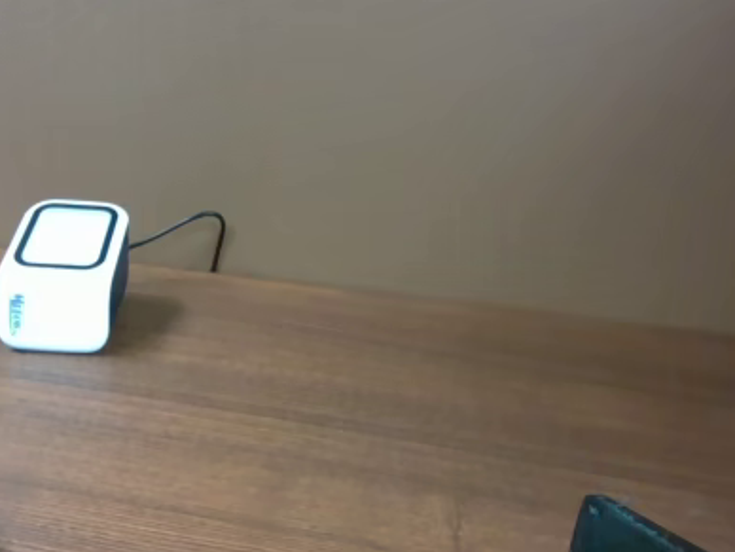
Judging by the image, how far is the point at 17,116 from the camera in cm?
56.4

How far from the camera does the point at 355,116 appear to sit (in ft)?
1.873

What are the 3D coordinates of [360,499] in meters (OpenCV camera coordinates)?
(-0.004, 0.133, 0.363)

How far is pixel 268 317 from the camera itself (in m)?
0.558

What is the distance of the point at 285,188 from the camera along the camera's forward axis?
0.597 m

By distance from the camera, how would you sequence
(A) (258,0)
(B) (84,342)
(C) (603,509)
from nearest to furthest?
(C) (603,509) < (B) (84,342) < (A) (258,0)

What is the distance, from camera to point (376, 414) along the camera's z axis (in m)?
0.446

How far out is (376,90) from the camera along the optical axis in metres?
0.562

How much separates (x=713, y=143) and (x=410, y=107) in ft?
0.868

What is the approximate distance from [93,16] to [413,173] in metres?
0.325

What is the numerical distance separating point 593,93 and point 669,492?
1.084 ft

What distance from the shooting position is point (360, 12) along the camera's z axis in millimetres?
535

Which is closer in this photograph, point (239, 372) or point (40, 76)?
point (239, 372)

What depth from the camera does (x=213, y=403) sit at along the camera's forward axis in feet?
1.398

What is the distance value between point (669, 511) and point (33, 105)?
61.6 cm

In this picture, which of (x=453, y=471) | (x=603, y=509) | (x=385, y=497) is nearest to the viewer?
(x=603, y=509)

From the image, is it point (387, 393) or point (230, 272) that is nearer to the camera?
point (387, 393)

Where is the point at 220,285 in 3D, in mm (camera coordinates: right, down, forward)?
(-147, 10, 602)

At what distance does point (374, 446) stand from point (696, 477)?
0.707ft

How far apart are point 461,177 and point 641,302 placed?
0.224 meters

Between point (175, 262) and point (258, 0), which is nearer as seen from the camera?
point (258, 0)

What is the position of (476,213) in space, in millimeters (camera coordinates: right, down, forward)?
(101, -59, 610)

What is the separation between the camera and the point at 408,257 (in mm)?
628
